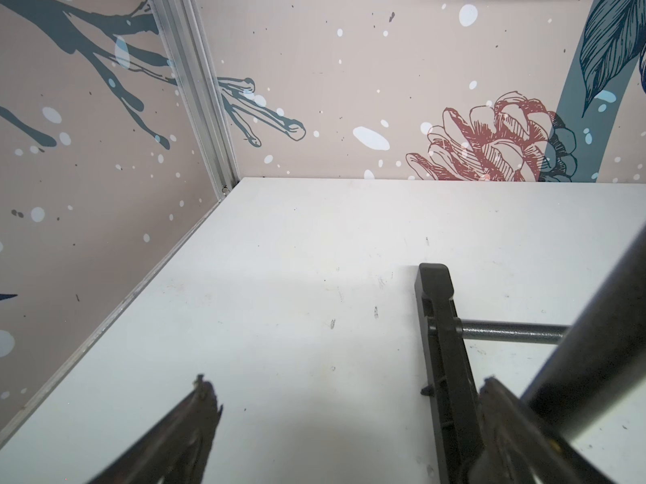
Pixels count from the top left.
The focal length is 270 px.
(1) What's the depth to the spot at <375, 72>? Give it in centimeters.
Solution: 40.1 centimeters from the camera.
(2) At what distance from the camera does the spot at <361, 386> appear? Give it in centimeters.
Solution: 19.5 centimeters.
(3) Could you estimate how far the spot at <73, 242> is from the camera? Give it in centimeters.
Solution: Roughly 30.0 centimeters from the viewpoint.
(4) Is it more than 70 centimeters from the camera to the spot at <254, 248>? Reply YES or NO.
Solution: NO
